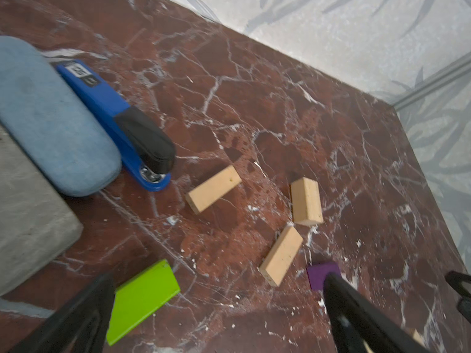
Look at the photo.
Input: To tow the long block located at 307,211 over to the green block located at 151,289, which way should the robot drag it, right or left?
Output: left
Input: If we cropped this photo down to only its right half, would the purple block located at 317,271 still be in it?
Output: yes
Input: If the camera's near clipping plane were pushed steadily outward, which of the green block located at 151,289 or the purple block located at 317,271 would get clipped first?
Output: the green block
Input: From the wrist camera's view, if the gripper slides right, is it moving toward or away from the green block located at 151,289?
Output: away from
Input: Cutting a strip off one side of this photo to lose the pale wood block located at 202,196 but keep the purple block located at 317,271, which side should I cut, right or left?
Output: left
Input: Flicking between left and right images of a stereo camera here, which would appear to jump less: the green block located at 151,289 or the long block located at 307,211?
Output: the long block
